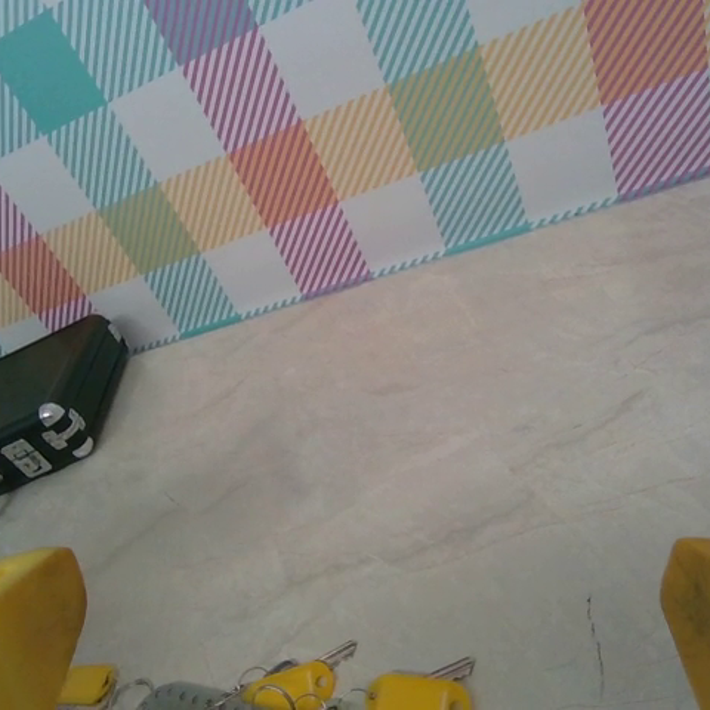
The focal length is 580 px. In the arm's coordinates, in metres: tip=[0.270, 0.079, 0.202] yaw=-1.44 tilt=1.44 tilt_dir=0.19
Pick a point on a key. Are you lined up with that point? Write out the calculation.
Key: pixel (303, 687)
Where the gripper would land if lowered straight down: below the image
Gap right in the image ≈ -0.113 m
Gap up in the image ≈ 0.087 m
Image right, in the arm's axes = (cos(yaw), sin(yaw)) = (cos(-1.44), sin(-1.44)) = (0.130, -0.991)
Image up, in the arm's axes = (-sin(yaw), cos(yaw)) = (0.991, 0.130)
Move = gap right × image right + gap up × image up = -0.113 × (0.130, -0.991) + 0.087 × (0.991, 0.130) = (0.072, 0.123) m
Target = tip + move = (0.270, 0.079) + (0.072, 0.123) = (0.342, 0.202) m
Length of the move = √(0.072² + 0.123²) = 0.143 m
Lined up (within 0.02 m)? 0.143 ≥ 0.02, so no
